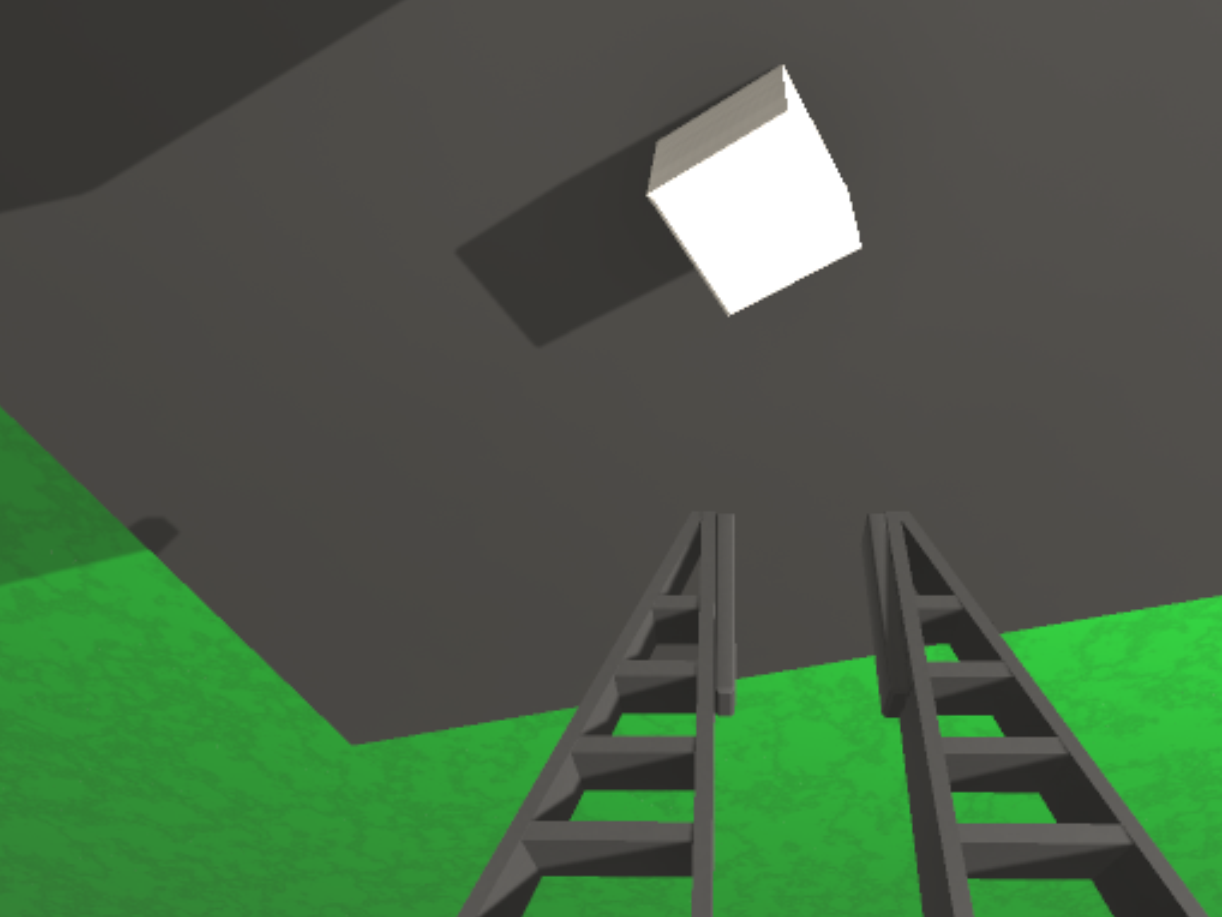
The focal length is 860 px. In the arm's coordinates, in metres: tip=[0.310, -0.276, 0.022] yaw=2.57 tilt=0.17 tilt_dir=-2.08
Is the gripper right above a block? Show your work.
Block: pixel (752, 193)
Where the gripper would land: (777, 252)
Offset right in the picture ≈ -0.005 m
Offset up in the picture ≈ 0.013 m
Picture right, in the arm's axes = (cos(yaw), sin(yaw)) = (cos(2.57), sin(2.57)) = (-0.841, 0.541)
Picture up, in the arm's axes = (-sin(yaw), cos(yaw)) = (-0.541, -0.841)
Move = offset right × picture right + offset up × picture up = -0.005 × (-0.841, 0.541) + 0.013 × (-0.541, -0.841) = (-0.003, -0.014) m
Target = tip + move = (0.310, -0.276) + (-0.003, -0.014) = (0.307, -0.290) m
Distance to move = √((-0.003)² + (-0.014)²) = 0.014 m
Lined up (within 0.02 m)? 0.014 < 0.02, so yes
